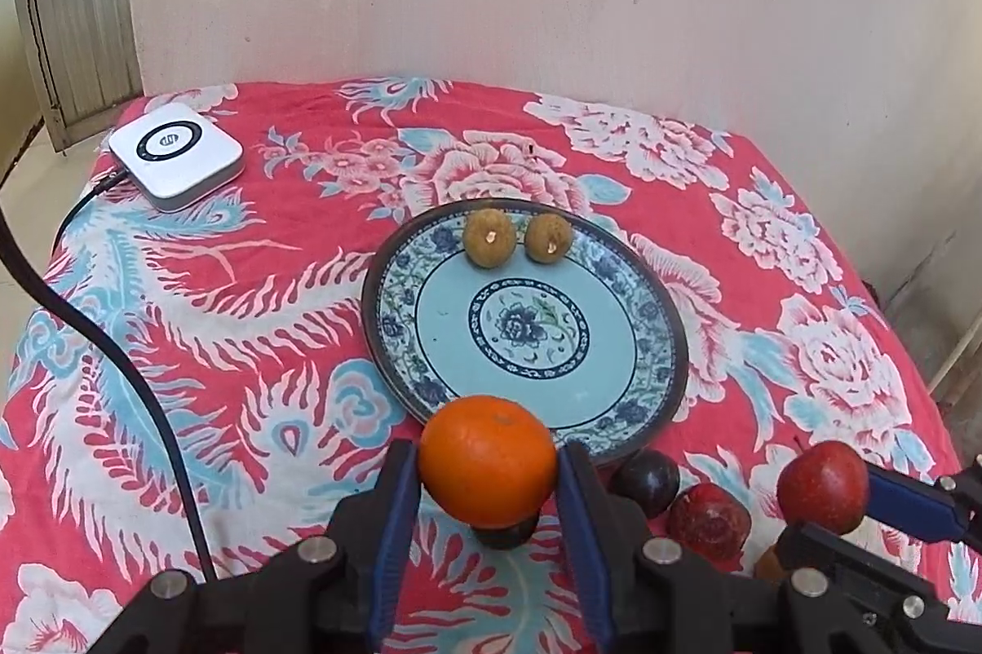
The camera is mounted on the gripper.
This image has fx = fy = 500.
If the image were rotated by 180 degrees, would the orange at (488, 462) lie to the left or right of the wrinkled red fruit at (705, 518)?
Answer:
right
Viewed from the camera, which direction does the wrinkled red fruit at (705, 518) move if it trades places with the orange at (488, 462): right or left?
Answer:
left
